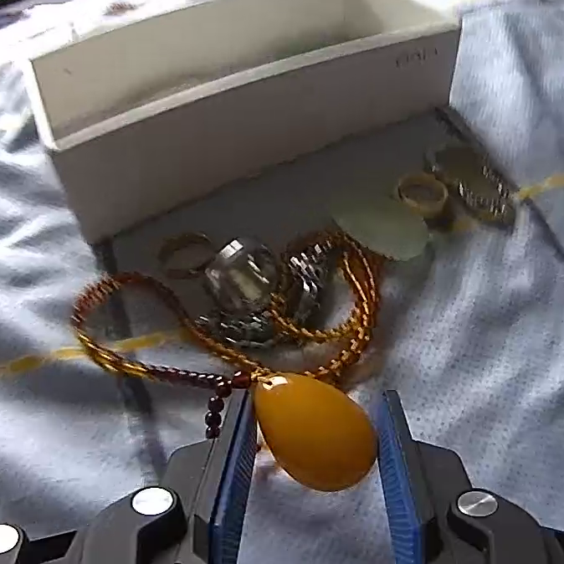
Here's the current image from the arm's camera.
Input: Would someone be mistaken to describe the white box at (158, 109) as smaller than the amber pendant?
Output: Yes
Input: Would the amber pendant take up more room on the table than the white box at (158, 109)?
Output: No
